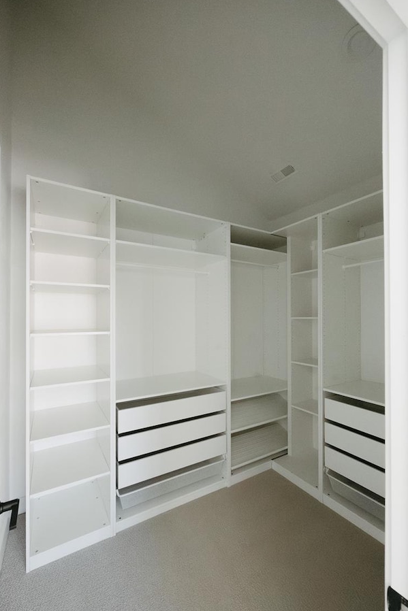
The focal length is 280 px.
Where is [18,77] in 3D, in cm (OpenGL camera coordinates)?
(-119, 145, -183)

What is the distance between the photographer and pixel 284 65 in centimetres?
173

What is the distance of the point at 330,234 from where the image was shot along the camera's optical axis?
7.89 feet

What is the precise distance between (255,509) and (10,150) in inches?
126

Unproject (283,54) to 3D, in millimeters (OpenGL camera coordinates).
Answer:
(449, 1432, -1668)

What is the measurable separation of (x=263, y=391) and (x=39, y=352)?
1.95 m

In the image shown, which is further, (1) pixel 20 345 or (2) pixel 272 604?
(1) pixel 20 345

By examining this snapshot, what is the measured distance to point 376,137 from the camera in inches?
84.8

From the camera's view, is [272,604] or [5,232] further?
[5,232]

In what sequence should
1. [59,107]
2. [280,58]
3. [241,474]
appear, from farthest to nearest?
[241,474], [59,107], [280,58]

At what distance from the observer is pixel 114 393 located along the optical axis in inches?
74.0

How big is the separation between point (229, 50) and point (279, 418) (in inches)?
113

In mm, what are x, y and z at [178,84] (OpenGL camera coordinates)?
(-170, 1468, -1926)

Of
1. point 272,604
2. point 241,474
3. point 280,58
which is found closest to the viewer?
point 272,604

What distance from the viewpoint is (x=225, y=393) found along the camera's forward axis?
2.42 meters

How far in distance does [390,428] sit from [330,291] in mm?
1991

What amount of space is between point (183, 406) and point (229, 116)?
223 centimetres

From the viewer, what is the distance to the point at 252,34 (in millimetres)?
1584

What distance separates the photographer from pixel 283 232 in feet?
9.00

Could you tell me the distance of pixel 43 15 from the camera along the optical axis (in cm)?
159

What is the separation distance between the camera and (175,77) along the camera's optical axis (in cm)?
188

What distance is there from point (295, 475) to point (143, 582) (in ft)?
4.87
